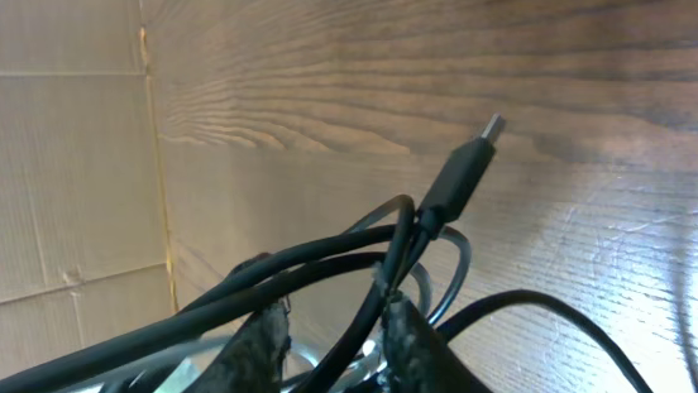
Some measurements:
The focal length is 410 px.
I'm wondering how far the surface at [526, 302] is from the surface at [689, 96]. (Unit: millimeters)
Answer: Roughly 109 millimeters
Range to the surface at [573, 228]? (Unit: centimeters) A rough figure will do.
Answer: Roughly 19 centimeters
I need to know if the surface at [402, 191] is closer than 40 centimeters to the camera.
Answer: Yep
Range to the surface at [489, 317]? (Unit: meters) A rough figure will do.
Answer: Roughly 0.23 meters
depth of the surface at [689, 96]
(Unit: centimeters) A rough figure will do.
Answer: Roughly 15 centimeters
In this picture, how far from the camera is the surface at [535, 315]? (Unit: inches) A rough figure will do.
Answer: Roughly 8 inches
